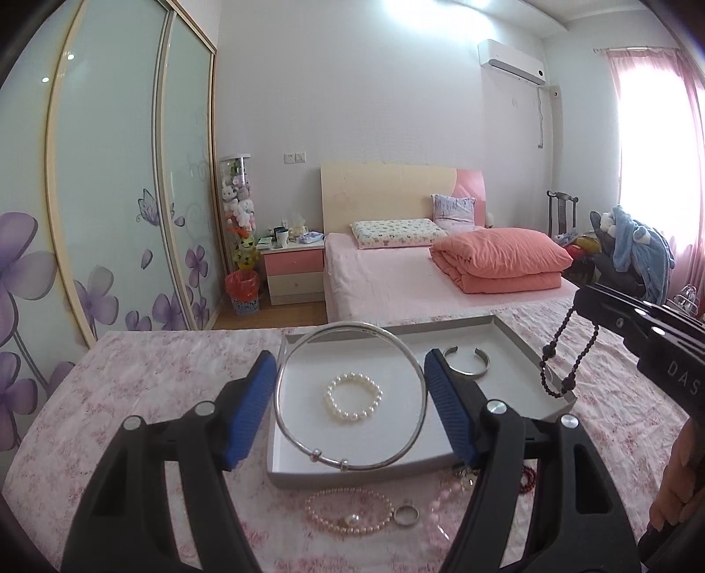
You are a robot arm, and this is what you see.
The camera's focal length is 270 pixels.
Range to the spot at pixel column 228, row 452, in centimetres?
6 cm
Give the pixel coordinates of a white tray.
column 513, row 340
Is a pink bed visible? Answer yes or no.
Yes
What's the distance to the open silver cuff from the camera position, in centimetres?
34 cm
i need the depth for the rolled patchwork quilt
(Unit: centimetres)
Not in this picture
